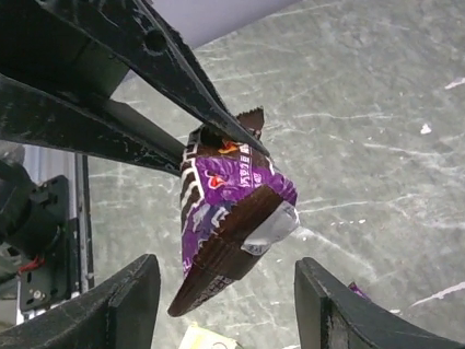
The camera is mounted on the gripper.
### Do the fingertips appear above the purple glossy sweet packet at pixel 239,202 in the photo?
No.

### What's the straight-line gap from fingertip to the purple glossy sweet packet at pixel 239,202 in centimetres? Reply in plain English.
2.2 centimeters.

